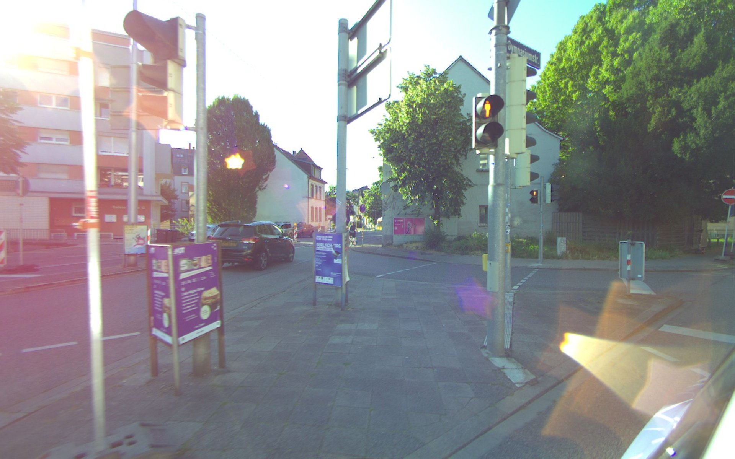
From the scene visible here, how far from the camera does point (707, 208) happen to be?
2041cm

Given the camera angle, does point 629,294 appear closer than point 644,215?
Yes

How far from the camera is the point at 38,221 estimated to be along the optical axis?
2926 centimetres

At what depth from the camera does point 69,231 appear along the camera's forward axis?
103 ft

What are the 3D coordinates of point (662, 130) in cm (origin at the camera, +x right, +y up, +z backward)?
(1372, 416, -1738)

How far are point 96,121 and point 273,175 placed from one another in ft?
168

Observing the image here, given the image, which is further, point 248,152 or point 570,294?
point 248,152

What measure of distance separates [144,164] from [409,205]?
24.4 meters

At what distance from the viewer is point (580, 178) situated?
20976 mm

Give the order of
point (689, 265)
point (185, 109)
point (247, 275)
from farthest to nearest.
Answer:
point (689, 265), point (247, 275), point (185, 109)

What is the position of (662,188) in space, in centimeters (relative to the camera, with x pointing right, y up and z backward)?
(1389, 163, -1762)

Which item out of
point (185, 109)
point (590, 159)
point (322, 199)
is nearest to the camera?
point (185, 109)

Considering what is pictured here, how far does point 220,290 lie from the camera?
8460 mm

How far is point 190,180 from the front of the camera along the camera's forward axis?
75301 millimetres

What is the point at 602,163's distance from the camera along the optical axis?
19933 mm

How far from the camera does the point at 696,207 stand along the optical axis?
59.5 ft

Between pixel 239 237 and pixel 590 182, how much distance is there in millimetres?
17801

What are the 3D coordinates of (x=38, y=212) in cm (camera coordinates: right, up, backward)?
(-2492, 96, -2926)

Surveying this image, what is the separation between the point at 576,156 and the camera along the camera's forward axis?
22.2m

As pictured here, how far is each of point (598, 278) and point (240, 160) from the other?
38595 millimetres

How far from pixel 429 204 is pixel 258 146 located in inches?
1021

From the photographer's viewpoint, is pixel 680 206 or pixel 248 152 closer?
pixel 680 206

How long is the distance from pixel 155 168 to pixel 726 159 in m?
42.4
